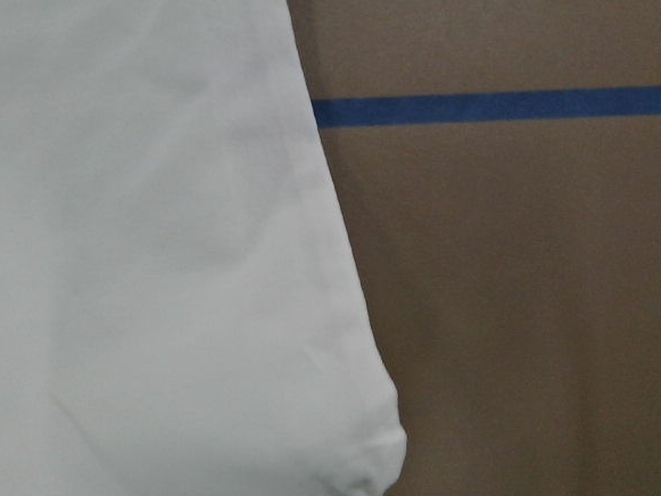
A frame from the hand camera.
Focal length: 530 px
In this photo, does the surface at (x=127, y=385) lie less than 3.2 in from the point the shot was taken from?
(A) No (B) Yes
(A) No
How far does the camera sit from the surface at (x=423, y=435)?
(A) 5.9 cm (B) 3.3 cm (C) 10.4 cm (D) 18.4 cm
(D) 18.4 cm
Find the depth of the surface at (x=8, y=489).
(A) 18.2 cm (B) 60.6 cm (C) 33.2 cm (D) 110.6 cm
(A) 18.2 cm
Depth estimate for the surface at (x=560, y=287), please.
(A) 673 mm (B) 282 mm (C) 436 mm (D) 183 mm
(D) 183 mm
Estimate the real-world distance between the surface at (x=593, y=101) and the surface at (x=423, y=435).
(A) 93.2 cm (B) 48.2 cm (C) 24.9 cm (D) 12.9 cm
(D) 12.9 cm
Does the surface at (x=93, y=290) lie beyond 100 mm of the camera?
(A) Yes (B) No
(A) Yes
